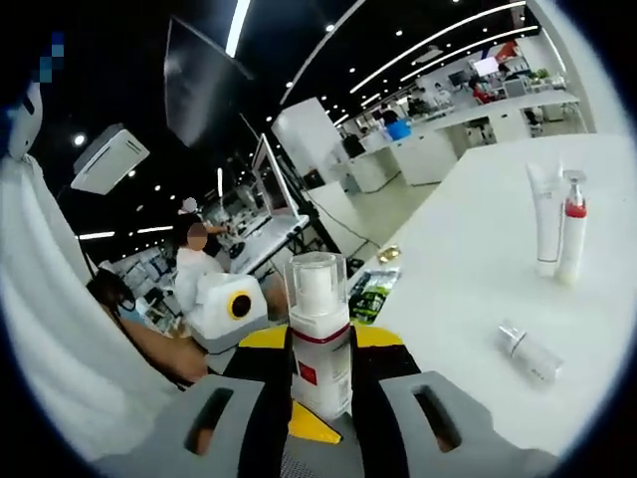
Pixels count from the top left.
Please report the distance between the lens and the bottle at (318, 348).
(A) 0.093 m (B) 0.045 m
(A)
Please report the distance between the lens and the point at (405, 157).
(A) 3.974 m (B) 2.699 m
(B)
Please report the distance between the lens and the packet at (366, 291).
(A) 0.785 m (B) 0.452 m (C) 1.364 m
(B)
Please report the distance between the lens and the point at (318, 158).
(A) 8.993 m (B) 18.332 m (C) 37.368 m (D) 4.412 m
(D)
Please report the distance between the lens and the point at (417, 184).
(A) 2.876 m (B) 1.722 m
(A)
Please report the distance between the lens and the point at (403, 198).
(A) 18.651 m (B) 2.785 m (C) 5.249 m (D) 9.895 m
(B)
